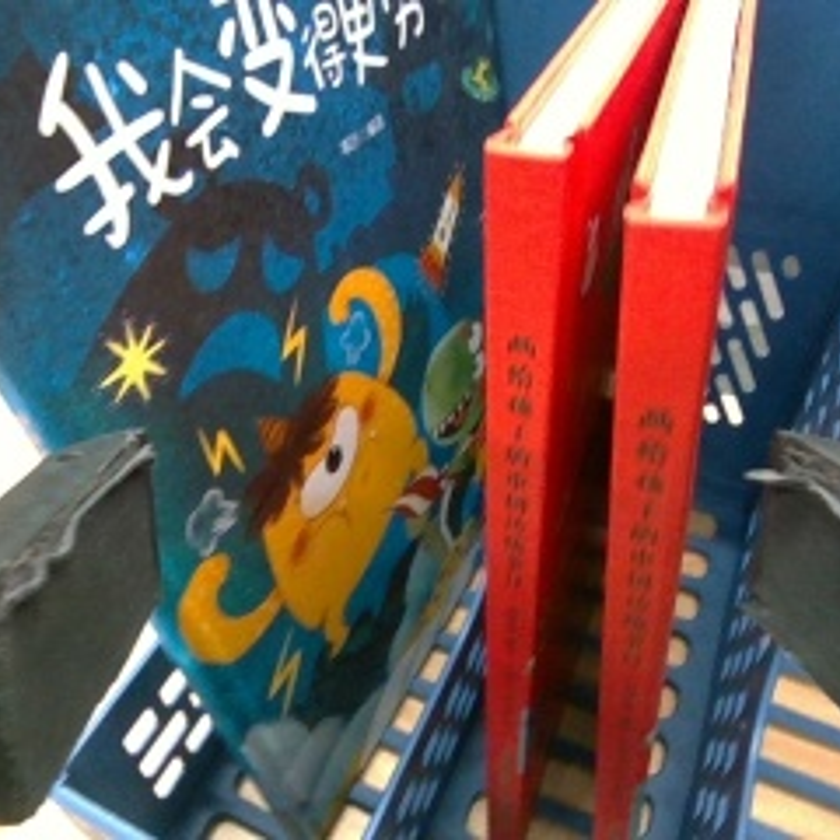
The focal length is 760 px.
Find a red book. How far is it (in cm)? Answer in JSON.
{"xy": [684, 197], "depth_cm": 8.6}
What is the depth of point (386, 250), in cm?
23.2
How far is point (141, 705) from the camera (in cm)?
23.1
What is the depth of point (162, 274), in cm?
15.9
